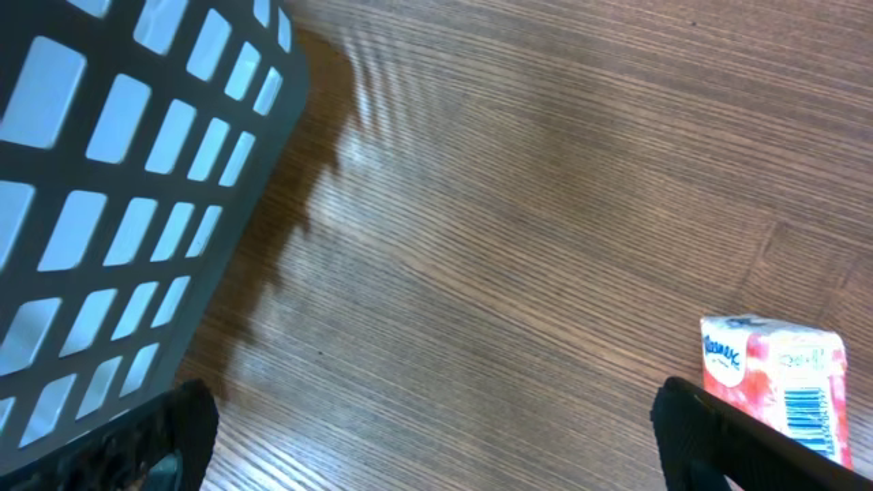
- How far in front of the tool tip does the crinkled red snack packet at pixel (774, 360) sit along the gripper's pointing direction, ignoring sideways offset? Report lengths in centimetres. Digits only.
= 5.7
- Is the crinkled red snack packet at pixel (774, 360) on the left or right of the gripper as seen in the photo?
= right
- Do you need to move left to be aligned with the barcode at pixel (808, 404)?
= Nope
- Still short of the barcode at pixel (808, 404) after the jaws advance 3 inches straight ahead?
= Nope
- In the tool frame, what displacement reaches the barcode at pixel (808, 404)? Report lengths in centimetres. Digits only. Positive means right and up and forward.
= 13.5, -4.9, 4.7
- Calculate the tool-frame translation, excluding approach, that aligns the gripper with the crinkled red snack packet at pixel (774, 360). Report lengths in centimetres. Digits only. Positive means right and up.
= 12.6, -3.7
